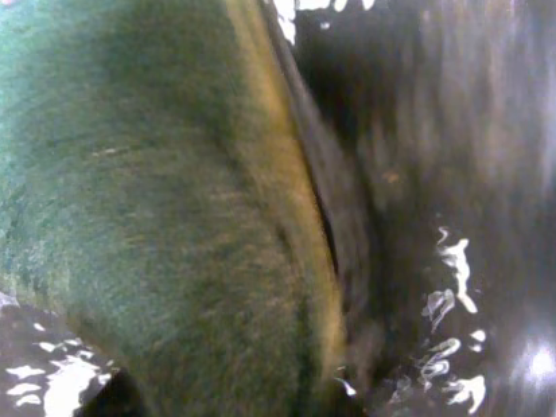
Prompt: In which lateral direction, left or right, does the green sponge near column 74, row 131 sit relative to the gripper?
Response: left

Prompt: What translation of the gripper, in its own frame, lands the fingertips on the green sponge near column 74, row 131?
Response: 2.7 cm left / 5.1 cm up / 0.7 cm forward

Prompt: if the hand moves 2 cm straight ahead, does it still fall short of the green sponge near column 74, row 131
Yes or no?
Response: no

